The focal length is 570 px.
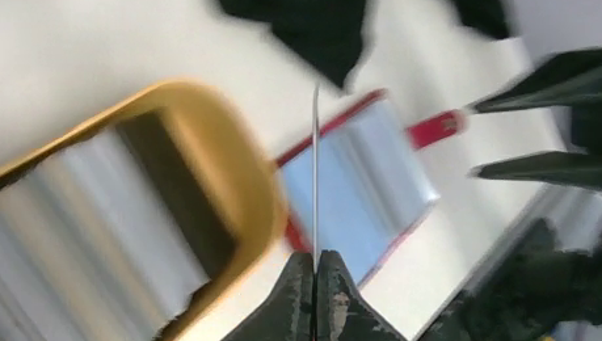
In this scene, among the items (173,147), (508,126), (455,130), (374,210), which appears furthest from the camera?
(508,126)

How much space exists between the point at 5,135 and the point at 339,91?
0.231m

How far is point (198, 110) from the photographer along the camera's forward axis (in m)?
0.304

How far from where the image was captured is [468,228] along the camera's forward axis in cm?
49.3

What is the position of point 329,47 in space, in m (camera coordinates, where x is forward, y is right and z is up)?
(0.412, 0.021, 0.088)

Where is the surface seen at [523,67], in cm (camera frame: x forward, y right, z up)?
(64.5, 25.7, 11.8)

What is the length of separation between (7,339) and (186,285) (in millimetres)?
77

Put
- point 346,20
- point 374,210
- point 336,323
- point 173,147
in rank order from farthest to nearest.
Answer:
point 346,20 → point 374,210 → point 173,147 → point 336,323

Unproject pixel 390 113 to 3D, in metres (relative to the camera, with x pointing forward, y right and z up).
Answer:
(0.435, 0.069, 0.044)

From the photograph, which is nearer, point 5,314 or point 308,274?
point 308,274

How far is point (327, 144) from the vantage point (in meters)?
0.385

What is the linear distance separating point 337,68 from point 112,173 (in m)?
0.213

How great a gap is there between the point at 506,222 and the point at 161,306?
0.394 metres

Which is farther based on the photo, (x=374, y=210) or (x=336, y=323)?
(x=374, y=210)

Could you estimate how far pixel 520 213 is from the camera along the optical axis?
561 millimetres

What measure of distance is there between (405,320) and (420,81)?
0.683ft

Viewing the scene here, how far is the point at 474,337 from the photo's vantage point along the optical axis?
45.0 cm

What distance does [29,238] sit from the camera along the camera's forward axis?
0.215 meters

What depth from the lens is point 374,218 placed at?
0.397 m

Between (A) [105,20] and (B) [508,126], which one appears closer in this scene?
(A) [105,20]

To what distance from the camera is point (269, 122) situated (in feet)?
1.211

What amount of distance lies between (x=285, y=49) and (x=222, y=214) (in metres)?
0.141

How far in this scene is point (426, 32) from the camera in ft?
1.712
